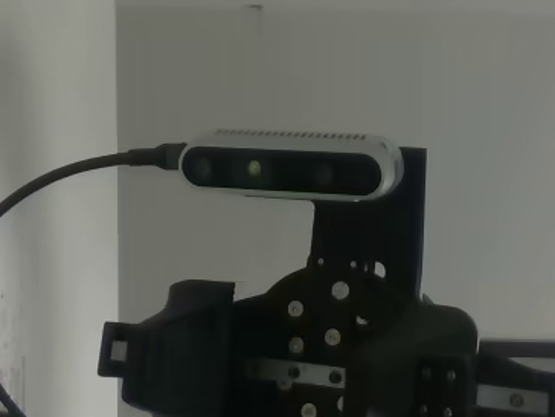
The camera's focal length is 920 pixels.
Input: Point <25, 390>: more than 100 cm from the lens or not?
[A] Yes
[B] No
Output: [B] No
Input: Along the viewing direction, how far away is point <229, 14>?
[A] 95.9 cm
[B] 156.1 cm
Output: [A] 95.9 cm
Input: Work out how far point <334, 31> is from point <25, 390>.
[A] 24.2 cm
[B] 11.2 cm
[C] 51.9 cm
[D] 111.5 cm
Output: [C] 51.9 cm
Input: Tell me the distance from the camera to point <388, 42>.
[A] 46.5 cm
[B] 96.6 cm
Output: [B] 96.6 cm
Input: How far does the camera sit from point <188, 132>?
[A] 97.1 cm
[B] 60.5 cm
[C] 37.7 cm
[D] 156.0 cm
Output: [A] 97.1 cm
Input: what depth is point <461, 290> at
[A] 209.5 cm
[B] 99.6 cm
[C] 47.4 cm
[D] 440.5 cm
Output: [B] 99.6 cm
